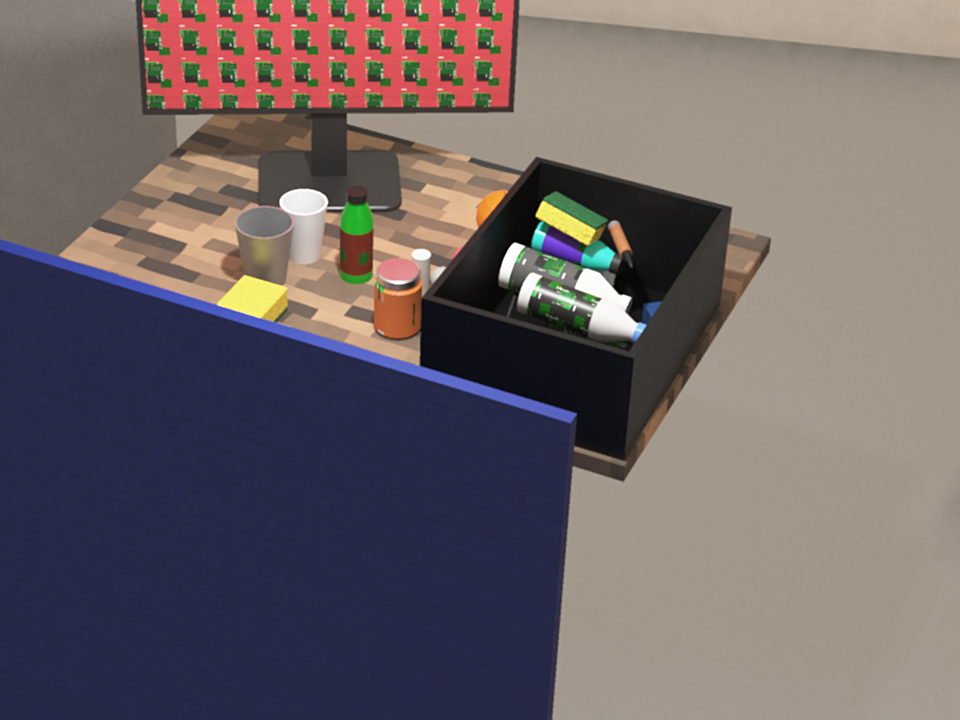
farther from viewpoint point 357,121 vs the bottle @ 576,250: point 357,121
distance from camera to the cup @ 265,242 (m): 3.19
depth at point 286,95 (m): 3.39
